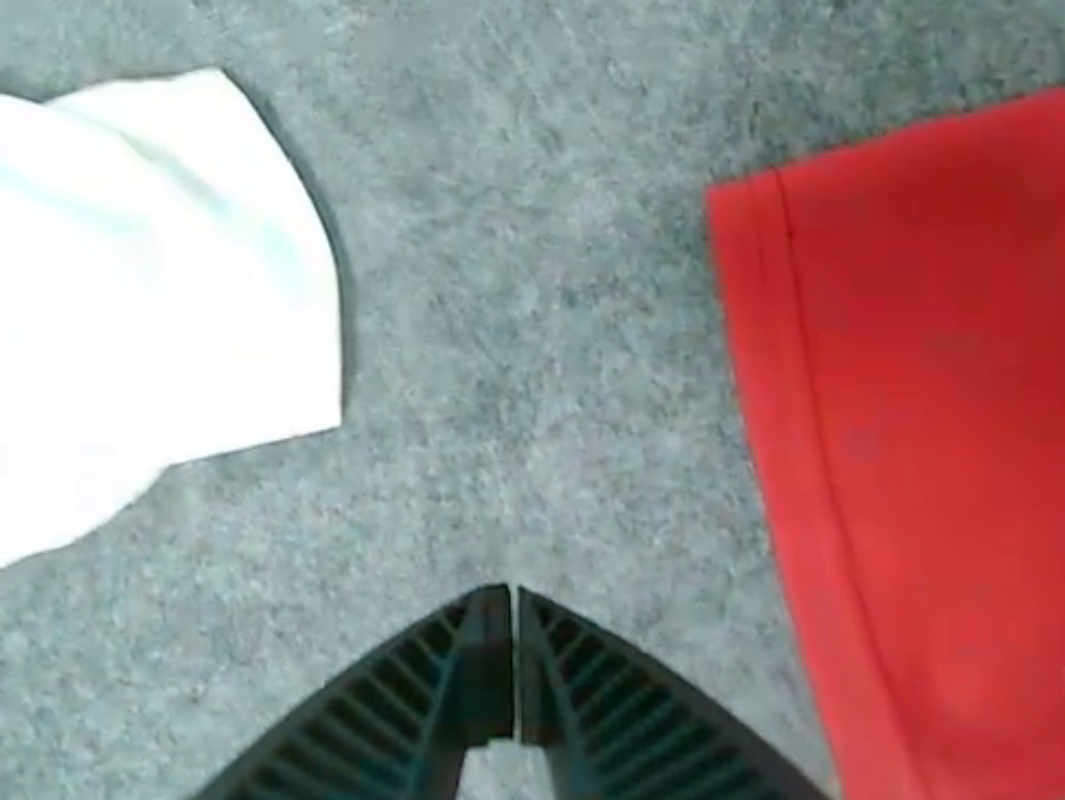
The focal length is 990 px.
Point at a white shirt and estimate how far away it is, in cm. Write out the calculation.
Location: (88, 312)
Edge pixels: (106, 82), (106, 520)
Size in pixels = 520 - 82 = 438 px
Physical size: about 11.1 cm
Depth = focal length * physical size / size in pixels = 990 * 11.1 / 438 = 25.1 cm
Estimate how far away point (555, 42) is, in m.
0.235
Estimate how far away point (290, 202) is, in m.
0.242
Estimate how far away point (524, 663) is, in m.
0.121
